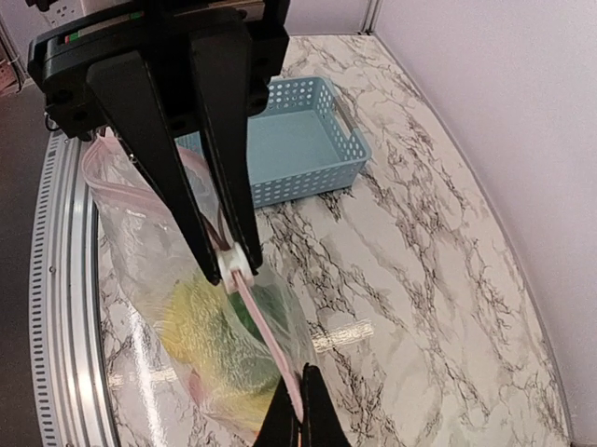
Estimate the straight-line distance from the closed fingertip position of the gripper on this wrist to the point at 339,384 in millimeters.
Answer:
345

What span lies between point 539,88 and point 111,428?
839 millimetres

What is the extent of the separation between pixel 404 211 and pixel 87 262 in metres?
0.524

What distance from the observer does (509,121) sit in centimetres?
48.7

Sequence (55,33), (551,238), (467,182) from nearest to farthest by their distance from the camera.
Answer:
(55,33) → (551,238) → (467,182)

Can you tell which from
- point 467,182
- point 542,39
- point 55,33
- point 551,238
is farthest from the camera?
point 467,182

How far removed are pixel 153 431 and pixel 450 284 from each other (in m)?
0.490

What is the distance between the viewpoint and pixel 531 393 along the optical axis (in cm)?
38.5

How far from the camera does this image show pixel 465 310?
451 mm

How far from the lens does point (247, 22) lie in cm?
11.0

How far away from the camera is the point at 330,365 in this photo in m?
0.401

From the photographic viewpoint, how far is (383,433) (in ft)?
1.177

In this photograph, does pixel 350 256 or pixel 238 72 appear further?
pixel 350 256

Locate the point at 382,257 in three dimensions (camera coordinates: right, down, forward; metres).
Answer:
(0.142, 0.056, 0.482)

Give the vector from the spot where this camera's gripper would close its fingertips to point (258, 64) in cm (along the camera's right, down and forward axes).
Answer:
(-1.5, -12.0, 3.5)

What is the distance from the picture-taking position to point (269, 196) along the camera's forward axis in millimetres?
473

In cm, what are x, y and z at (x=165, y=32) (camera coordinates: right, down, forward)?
(-4.0, -6.0, 8.4)

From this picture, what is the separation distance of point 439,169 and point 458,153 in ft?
0.330

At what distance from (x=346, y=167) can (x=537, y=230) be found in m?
0.379

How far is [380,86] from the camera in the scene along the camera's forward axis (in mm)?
682

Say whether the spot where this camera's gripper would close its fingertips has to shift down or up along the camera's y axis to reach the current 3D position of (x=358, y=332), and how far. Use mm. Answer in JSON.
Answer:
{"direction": "down", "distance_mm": 105}

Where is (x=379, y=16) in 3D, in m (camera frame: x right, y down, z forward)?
(0.260, -0.603, 0.792)

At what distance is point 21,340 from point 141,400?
22.6 centimetres

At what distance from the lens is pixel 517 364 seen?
410 millimetres

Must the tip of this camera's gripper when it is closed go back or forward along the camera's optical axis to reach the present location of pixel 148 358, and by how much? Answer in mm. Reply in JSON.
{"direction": "forward", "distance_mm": 285}

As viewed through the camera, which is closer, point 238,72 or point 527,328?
point 238,72

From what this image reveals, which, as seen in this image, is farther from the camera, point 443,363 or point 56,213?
point 56,213
